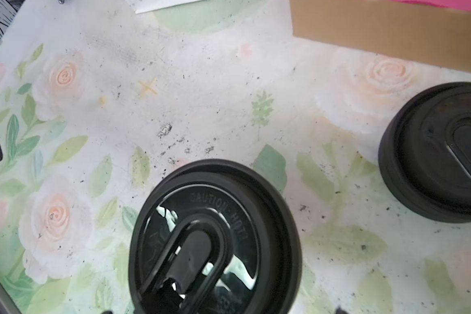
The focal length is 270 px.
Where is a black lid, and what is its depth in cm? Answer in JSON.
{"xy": [215, 247], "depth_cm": 12.6}
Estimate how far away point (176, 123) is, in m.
0.292
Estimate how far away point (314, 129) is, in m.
0.244
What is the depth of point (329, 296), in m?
0.211
